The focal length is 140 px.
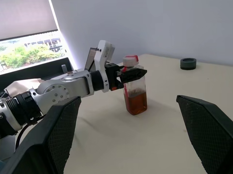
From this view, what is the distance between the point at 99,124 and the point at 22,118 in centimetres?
18.3

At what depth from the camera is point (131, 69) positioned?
1.119ft

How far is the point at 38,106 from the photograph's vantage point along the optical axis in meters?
0.274

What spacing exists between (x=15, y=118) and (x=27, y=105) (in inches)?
1.17

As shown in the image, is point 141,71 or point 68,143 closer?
point 68,143

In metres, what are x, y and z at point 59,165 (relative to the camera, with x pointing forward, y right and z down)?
(0.067, -0.026, 0.037)

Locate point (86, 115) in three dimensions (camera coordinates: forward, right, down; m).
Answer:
(0.432, -0.086, 0.087)

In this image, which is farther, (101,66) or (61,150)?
(101,66)

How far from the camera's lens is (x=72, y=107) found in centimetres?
8.4

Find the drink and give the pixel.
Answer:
(135, 102)

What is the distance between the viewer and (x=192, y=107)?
0.083 m

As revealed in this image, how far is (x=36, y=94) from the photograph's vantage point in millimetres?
276

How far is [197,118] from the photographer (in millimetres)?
78

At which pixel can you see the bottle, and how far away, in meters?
(134,88), 0.366 meters

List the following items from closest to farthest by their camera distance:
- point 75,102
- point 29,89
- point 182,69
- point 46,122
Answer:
point 46,122, point 75,102, point 29,89, point 182,69

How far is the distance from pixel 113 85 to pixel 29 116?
0.188 metres

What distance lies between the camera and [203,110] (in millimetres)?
73

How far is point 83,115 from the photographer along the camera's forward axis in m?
0.437

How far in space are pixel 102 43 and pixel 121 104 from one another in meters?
0.208
